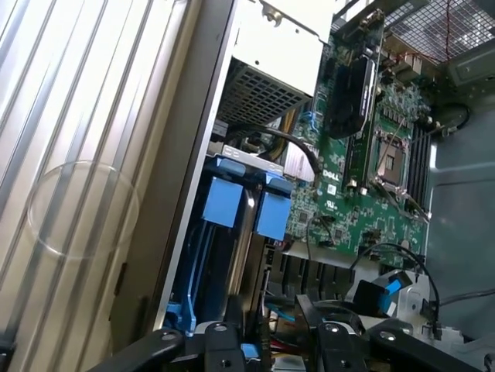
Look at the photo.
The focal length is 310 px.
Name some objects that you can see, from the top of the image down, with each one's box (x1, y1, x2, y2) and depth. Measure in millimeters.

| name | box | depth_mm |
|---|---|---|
| green motherboard | [286, 74, 428, 256] | 391 |
| clear plastic disc | [28, 161, 140, 259] | 288 |

